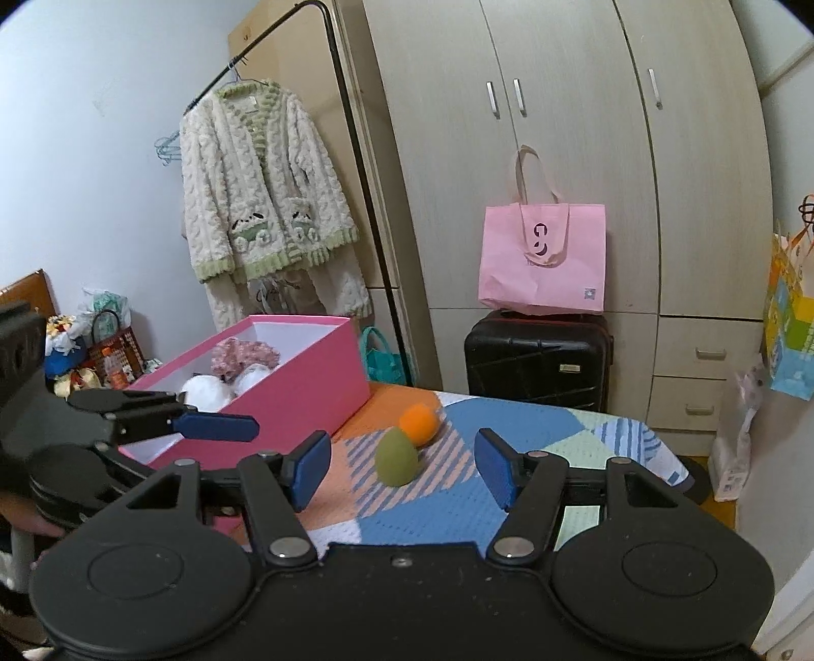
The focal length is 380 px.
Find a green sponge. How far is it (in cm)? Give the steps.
Location: (397, 455)
Edges: (389, 430), (402, 484)
Size in pixels = √((402 − 389)² + (484 − 430)²) = 56 px
Physical size ≈ 5.1 cm
Depth = focal length × physical size ÷ size in pixels = 380 × 5.1 ÷ 56 = 34.6 cm
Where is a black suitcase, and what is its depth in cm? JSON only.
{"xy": [555, 361], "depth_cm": 81.3}
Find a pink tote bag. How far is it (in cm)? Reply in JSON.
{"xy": [544, 253], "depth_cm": 82.7}
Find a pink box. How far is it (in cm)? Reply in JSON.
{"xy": [318, 386], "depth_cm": 39.9}
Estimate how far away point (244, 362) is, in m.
0.43
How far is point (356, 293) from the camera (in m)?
1.40
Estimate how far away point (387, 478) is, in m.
0.33
